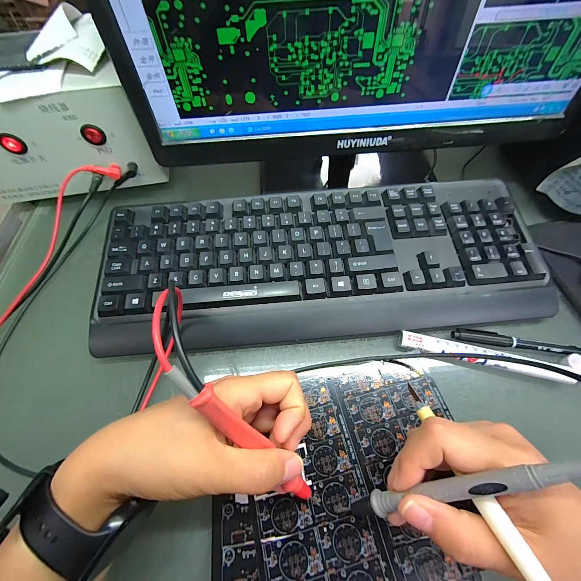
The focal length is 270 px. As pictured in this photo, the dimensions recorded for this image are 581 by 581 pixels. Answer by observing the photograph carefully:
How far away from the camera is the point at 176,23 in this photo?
210 mm

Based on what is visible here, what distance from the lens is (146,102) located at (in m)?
0.251

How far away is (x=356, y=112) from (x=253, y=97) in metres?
0.101

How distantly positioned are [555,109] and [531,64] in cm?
6.3

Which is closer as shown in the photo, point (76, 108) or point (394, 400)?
point (394, 400)

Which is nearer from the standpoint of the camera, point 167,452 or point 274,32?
point 167,452

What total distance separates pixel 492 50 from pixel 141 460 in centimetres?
40.2

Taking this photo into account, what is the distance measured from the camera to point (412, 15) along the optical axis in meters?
0.213

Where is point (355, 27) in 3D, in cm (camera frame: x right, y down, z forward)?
(5.2, -21.2, 21.7)

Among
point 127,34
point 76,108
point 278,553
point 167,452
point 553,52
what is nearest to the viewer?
point 167,452

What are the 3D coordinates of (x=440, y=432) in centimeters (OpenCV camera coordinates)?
(8.2, 7.7, 14.7)

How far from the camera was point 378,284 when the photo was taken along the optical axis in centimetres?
25.6

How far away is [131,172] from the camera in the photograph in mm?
323

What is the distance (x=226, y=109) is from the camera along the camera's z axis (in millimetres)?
258

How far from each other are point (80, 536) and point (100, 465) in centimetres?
3.2

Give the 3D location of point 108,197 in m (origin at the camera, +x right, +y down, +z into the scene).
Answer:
(-0.228, -0.116, 0.339)

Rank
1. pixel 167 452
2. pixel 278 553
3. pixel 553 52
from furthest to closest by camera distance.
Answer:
1. pixel 553 52
2. pixel 278 553
3. pixel 167 452

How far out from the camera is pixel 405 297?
25.8cm

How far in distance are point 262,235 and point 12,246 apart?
0.311 meters

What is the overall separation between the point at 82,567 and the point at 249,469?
0.092m

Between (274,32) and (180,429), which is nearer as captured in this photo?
(180,429)

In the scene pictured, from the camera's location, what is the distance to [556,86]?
10.16 inches

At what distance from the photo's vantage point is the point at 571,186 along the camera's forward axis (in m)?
0.299
